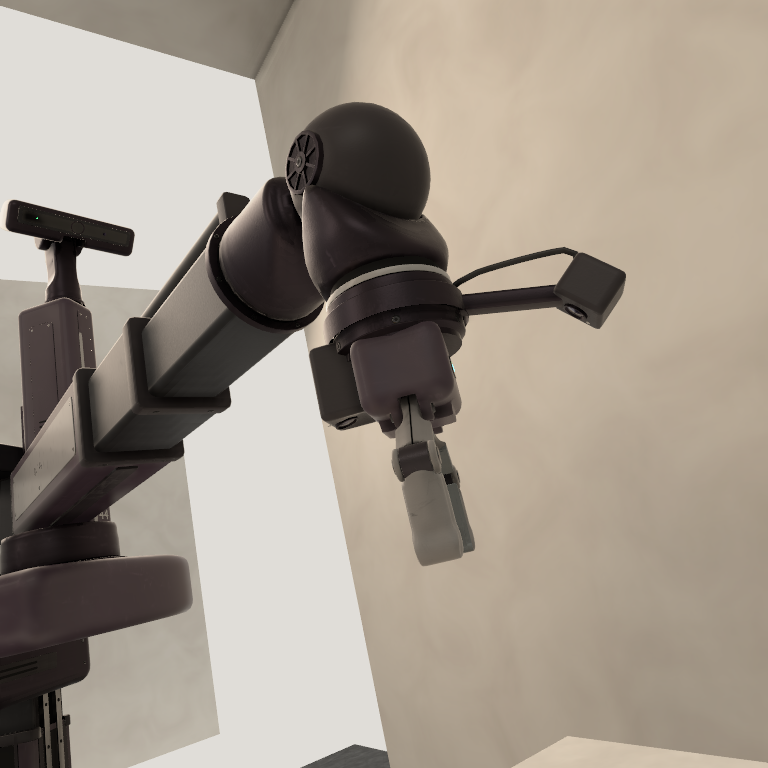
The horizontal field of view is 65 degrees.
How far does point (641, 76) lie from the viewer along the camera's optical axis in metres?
1.62

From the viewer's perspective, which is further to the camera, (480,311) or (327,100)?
(327,100)

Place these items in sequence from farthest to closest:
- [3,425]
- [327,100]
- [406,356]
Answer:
[3,425]
[327,100]
[406,356]

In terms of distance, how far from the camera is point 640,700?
1661 mm

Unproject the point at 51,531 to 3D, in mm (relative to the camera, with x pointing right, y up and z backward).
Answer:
(-419, -186, -755)

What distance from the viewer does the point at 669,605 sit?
158.7 cm

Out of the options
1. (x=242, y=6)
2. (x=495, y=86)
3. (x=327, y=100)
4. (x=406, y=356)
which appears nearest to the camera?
(x=406, y=356)

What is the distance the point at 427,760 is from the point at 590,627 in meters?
1.12

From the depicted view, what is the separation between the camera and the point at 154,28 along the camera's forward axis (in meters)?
3.23

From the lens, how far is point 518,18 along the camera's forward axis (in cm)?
197.1

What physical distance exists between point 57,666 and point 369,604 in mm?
1979

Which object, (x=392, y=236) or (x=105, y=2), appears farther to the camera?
(x=105, y=2)

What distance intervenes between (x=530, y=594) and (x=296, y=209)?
1917mm

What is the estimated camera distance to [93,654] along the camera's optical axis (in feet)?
15.13

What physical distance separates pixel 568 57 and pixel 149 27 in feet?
8.14

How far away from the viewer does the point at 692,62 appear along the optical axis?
1510 mm

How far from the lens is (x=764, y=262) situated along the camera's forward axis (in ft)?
4.54

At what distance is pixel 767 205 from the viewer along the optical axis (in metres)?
1.38

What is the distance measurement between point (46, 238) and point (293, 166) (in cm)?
96.3

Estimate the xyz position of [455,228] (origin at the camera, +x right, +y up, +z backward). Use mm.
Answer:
(267, 582, -2240)

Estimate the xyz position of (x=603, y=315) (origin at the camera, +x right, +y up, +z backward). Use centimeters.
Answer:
(9.6, 3.0, -26.2)

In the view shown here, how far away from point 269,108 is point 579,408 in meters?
2.74

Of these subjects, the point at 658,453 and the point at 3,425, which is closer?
the point at 658,453
